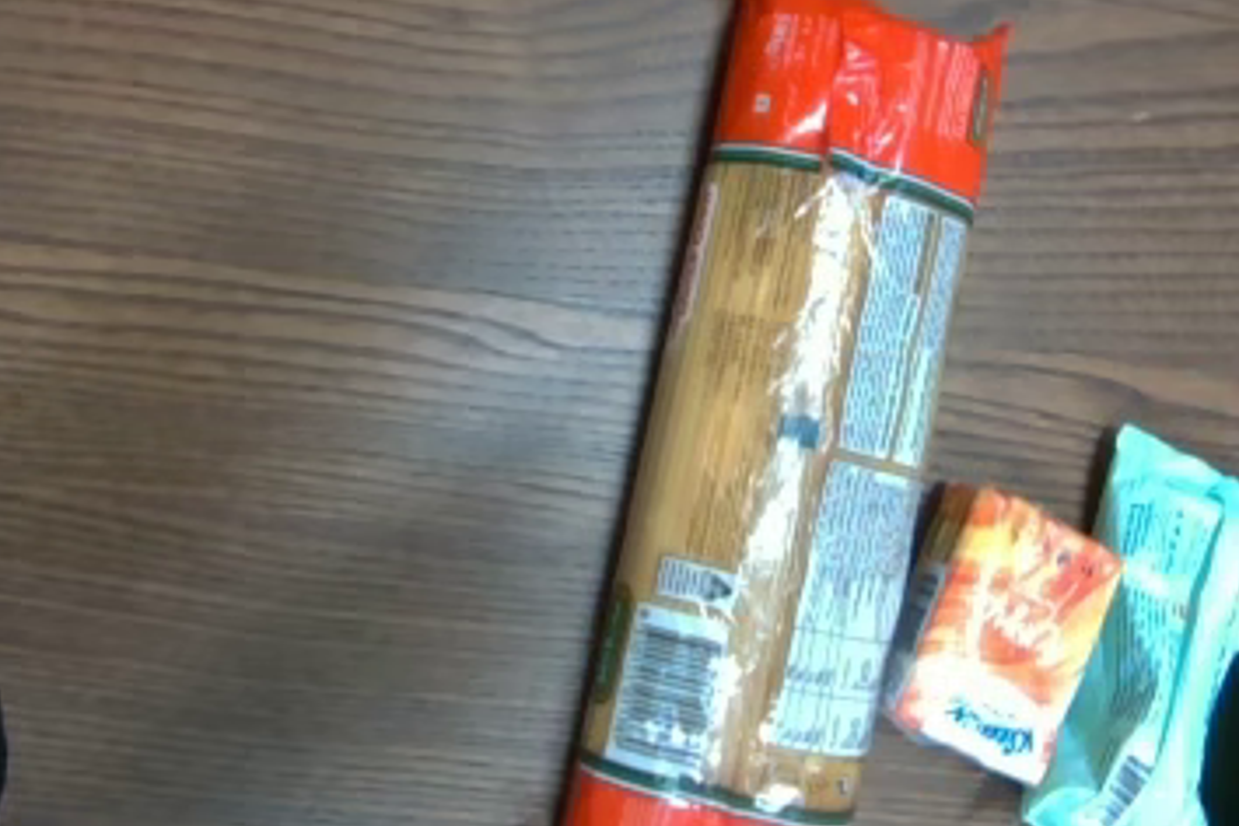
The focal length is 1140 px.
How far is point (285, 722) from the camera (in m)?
0.333
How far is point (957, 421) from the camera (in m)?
0.367
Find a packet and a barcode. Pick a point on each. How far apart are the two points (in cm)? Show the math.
Packet: pixel (810, 449), depth ≈ 31.9 cm
Barcode: pixel (684, 642), depth ≈ 31.7 cm
Gap in the image plane ≈ 6.4 cm
Depth gap = 31.9 − 31.7 = 0.2 cm
Distance = √(gap in the image plane² + depth gap²) = √(6.4² + 0.2²) = 6.4 cm
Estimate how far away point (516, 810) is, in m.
0.339
